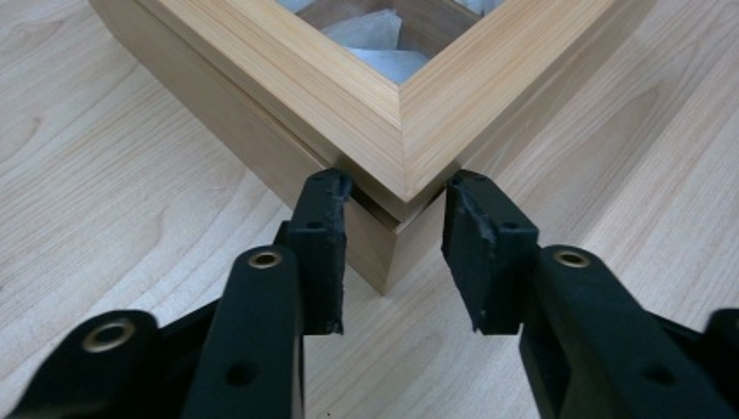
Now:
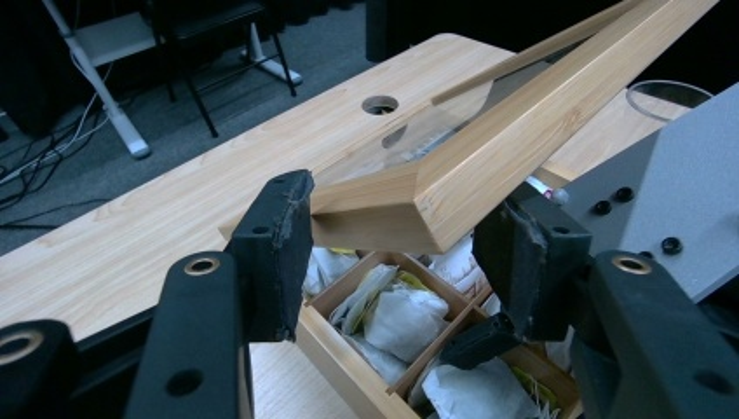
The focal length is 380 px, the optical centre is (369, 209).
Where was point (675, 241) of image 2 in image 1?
moved
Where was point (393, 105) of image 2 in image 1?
out of view
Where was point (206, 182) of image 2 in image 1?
out of view
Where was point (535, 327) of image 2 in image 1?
on the gripper
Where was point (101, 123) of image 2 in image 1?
out of view
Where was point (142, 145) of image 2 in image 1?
out of view
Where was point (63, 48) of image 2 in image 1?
out of view
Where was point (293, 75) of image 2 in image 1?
out of view
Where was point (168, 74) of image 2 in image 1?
out of view
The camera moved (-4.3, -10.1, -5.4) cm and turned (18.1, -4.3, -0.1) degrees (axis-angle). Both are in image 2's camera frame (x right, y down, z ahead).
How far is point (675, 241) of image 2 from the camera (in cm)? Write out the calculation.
Match in image 1: it moved, so can't triangulate
Depth by eye ≈ 10.8 cm
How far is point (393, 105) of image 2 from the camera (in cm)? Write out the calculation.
Match in image 1: out of view, so can't triangulate
Depth by eye ≈ 51.3 cm
